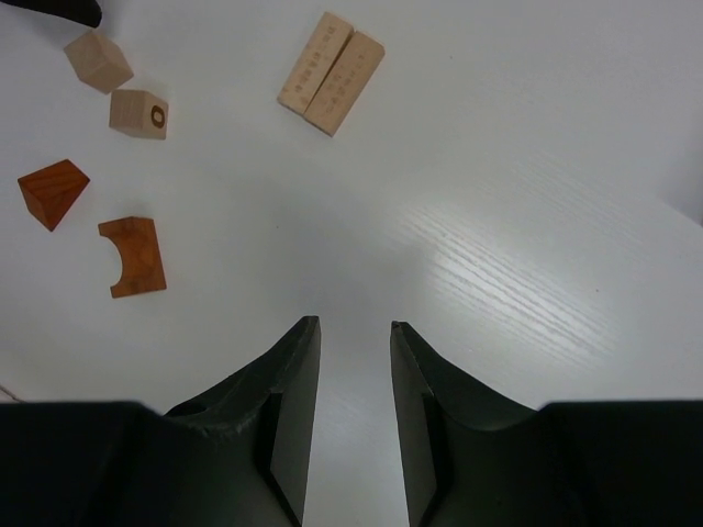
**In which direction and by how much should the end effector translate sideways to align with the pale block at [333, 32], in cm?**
1.4 centimetres to the left

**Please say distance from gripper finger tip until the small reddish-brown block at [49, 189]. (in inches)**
12.9 inches

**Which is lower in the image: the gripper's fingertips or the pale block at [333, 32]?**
the gripper's fingertips

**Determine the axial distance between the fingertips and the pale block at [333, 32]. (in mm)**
260 millimetres

